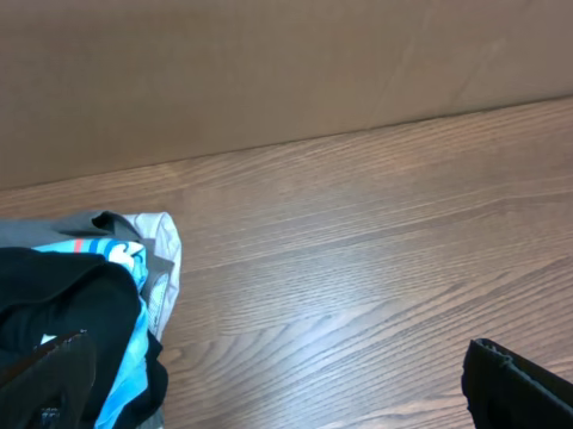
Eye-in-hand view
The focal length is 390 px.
Of pixel (393, 153) and pixel (10, 370), the one in front from the camera's view is pixel (10, 370).
In this image, the depth of pixel (217, 250) is roughly 50.8 centimetres.
The 3D distance between pixel (393, 153) and pixel (0, 165) comes to 52.6 centimetres.
Relative to the camera, pixel (143, 179) sits at a depth of 53.8 centimetres.
